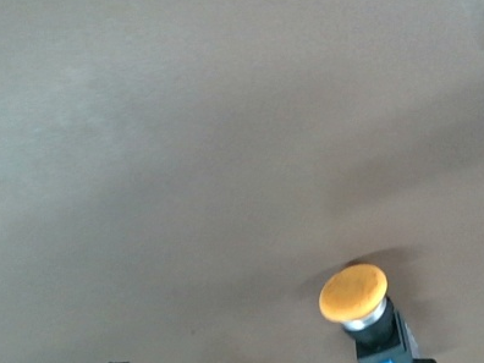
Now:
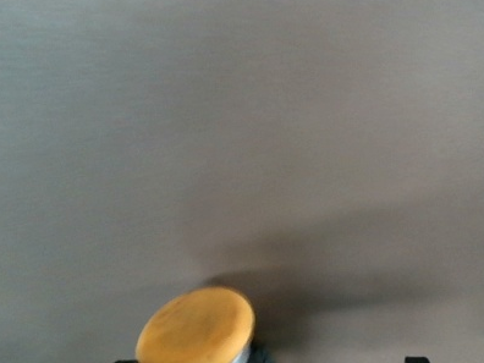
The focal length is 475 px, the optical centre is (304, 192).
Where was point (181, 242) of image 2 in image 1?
[331, 241]
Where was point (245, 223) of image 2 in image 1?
[369, 221]
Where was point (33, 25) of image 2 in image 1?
[239, 129]
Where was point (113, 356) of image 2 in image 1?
[291, 327]
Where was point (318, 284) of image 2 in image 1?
[419, 253]
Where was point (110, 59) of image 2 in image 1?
[282, 140]
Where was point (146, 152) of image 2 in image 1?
[306, 189]
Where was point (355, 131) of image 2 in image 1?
[427, 154]
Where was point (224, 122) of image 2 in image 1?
[350, 163]
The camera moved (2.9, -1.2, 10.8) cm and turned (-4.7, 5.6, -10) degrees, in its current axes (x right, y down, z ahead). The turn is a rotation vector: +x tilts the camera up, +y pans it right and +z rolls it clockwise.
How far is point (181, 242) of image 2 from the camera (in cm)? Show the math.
In image 1: (331, 241)
Lens distortion: small
With the camera's turn undone = (331, 241) rotated by (4.7, -5.6, 10) degrees = (279, 202)
Parallax in x = 279 − 181 = 98 px
Pixels from centre = 279 − 304 = -25 px
Depth = (focal length × move right − pixels from centre × move ahead) ÷ parallax = (475 × 2.9 − (-25) × 10.8) ÷ 98 = (1377.5 − (-270)) ÷ 98 = 1647.5 ÷ 98 = 16.8 cm
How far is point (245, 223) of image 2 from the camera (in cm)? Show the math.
In image 1: (369, 221)
Lens distortion: small
With the camera's turn undone = (369, 221) rotated by (4.7, -5.6, 10) degrees = (320, 189)
Parallax in x = 320 − 245 = 75 px
Pixels from centre = 320 − 304 = 16 px
Depth = (focal length × move right − pixels from centre × move ahead) ÷ parallax = (475 × 2.9 − 16 × 10.8) ÷ 75 = (1377.5 − 172.8) ÷ 75 = 1204.7 ÷ 75 = 16.1 cm
